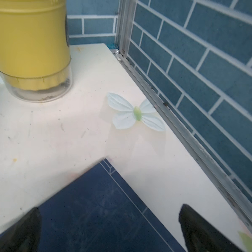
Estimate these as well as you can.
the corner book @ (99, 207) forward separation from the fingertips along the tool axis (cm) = 3.0
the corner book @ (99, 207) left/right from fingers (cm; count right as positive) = -0.7
